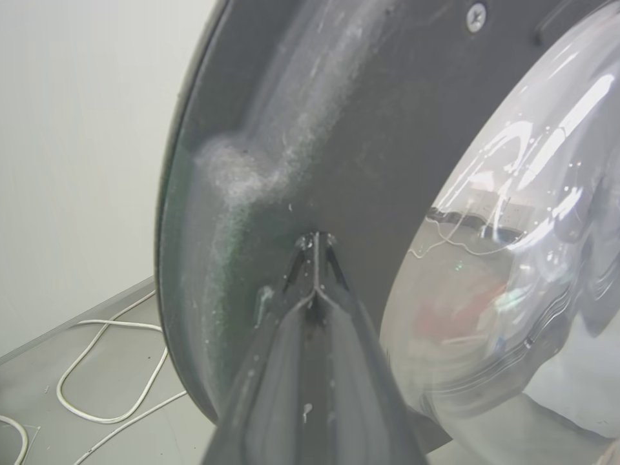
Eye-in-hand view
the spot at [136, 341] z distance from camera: 754 mm
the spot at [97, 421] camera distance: 607 mm
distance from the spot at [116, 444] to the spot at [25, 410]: 224 mm
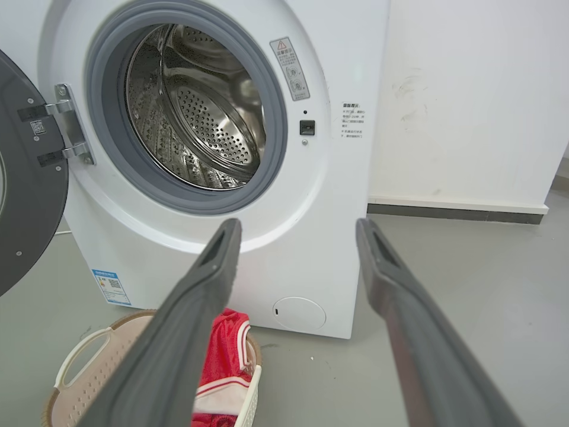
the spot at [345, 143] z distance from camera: 413 mm
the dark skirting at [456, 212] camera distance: 1042 mm
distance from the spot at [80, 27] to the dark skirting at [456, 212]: 1143 mm
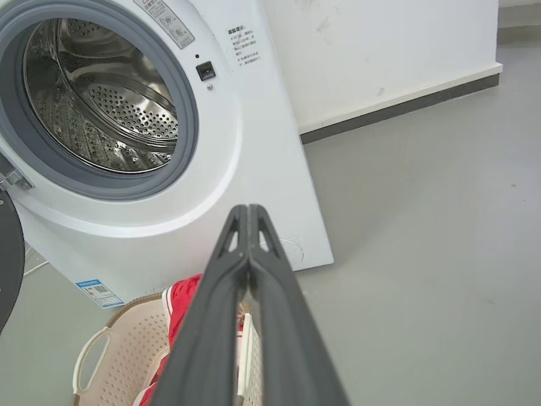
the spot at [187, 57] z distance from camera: 398 mm
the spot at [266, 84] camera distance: 407 mm
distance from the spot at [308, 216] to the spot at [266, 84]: 258 mm
